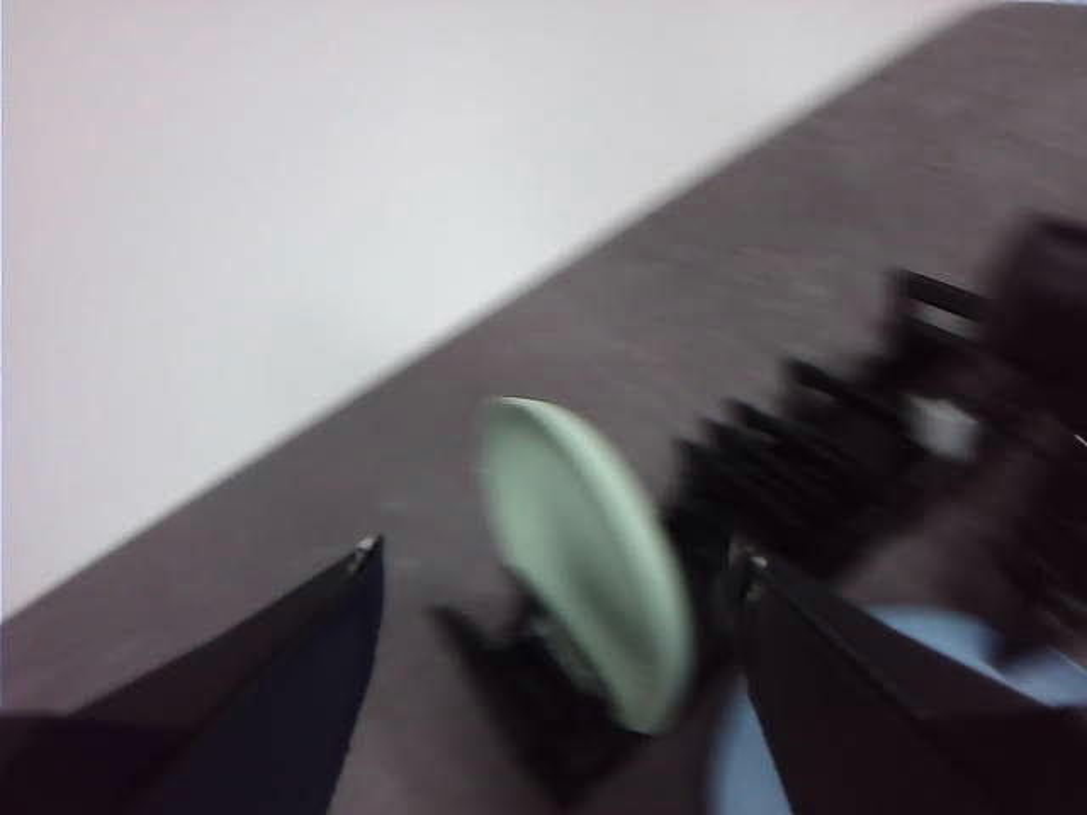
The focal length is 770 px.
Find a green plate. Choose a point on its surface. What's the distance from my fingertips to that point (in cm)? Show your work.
Where the fingertips would meet: at (555, 564), depth ~ 13.3 cm
Green plate: at (586, 562), depth ~ 46.3 cm
Forward = object depth - fingertip depth = 46.3 - 13.3 = 33.0 cm
Right of the fingertips ~ 1.8 cm
Down from the fingertips ~ 6.6 cm
Straight-line distance = sqrt(forward**2 + right**2 + down**2) = sqrt(33.0**2 + 1.8**2 + 6.6**2) = 33.7 cm
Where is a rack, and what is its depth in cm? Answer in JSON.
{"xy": [816, 460], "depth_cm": 46.0}
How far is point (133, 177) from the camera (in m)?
0.63
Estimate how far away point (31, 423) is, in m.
0.68
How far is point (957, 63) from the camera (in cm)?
88.0
